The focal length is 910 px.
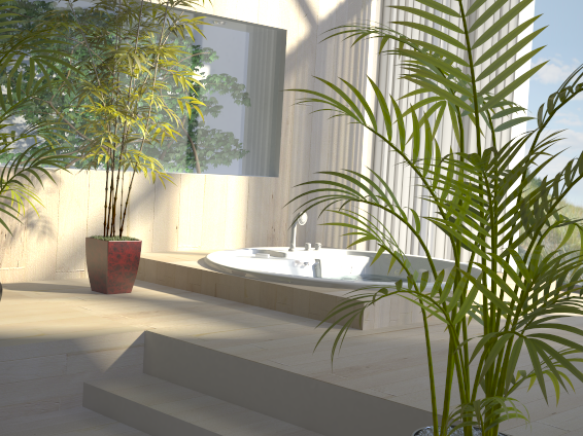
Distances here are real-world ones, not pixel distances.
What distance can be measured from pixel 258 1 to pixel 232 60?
0.42 meters

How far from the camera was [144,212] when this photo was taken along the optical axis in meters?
5.28

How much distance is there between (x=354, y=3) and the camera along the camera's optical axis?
252 inches

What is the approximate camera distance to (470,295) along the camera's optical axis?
1.60 metres

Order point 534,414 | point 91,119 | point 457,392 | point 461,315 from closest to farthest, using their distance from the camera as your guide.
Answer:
point 461,315 < point 534,414 < point 457,392 < point 91,119

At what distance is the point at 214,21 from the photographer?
5.58 m

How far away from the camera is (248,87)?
229 inches

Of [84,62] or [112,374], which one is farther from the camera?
[84,62]

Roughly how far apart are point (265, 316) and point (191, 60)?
200cm

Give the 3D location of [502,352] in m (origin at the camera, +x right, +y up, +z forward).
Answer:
(0.38, -0.24, 1.64)

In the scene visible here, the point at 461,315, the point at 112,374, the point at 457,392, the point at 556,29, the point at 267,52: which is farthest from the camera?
the point at 556,29

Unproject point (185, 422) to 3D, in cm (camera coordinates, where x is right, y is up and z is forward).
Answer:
(-35, -67, 303)

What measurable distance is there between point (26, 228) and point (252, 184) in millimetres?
1598

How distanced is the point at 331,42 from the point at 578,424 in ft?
13.4

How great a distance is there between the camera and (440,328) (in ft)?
13.3

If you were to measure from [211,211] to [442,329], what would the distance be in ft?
6.71

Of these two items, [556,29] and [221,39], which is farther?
[556,29]

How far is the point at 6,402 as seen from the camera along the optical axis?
3.25 metres

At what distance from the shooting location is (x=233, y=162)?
19.0 ft

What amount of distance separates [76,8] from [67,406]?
237 cm

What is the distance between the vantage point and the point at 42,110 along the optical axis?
4.81m

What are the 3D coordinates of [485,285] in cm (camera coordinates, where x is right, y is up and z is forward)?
(35, -12, 165)
